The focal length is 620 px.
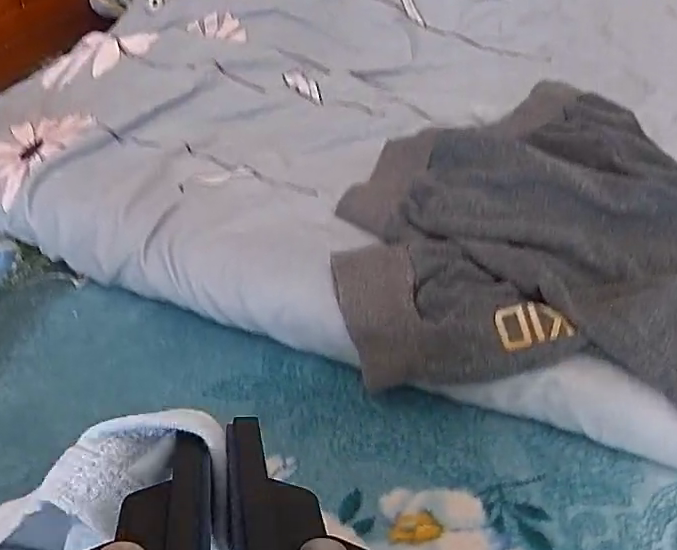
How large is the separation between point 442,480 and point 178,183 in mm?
342

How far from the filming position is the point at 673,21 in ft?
2.949

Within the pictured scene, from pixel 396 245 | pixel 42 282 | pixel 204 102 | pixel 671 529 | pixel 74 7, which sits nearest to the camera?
pixel 671 529

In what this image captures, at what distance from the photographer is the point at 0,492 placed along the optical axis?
35.3cm

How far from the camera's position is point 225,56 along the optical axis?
68.8 cm

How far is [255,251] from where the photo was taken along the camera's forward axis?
467mm

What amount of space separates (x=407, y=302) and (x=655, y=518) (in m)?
0.216

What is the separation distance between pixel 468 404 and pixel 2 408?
1.125ft

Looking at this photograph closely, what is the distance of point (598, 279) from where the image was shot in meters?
0.391

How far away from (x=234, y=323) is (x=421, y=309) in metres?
0.145

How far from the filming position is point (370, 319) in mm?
402

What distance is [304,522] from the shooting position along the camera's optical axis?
90 mm

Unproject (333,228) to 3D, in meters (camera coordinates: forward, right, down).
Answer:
(0.495, -0.004, -0.037)

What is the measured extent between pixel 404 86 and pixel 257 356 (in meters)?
0.410

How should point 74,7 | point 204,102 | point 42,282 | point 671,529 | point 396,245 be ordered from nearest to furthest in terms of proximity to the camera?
point 671,529, point 396,245, point 42,282, point 204,102, point 74,7

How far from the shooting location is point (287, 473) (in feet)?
1.229

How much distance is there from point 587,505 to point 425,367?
137 millimetres

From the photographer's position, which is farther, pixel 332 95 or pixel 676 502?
pixel 332 95

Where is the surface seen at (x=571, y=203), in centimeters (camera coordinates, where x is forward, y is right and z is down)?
(44.3, 17.9, -5.3)

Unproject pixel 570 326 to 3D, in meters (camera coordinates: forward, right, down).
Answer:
(0.368, 0.148, 0.031)

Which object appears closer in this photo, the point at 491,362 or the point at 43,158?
the point at 491,362

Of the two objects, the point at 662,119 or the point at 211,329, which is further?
the point at 662,119

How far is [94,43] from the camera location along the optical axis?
768 millimetres
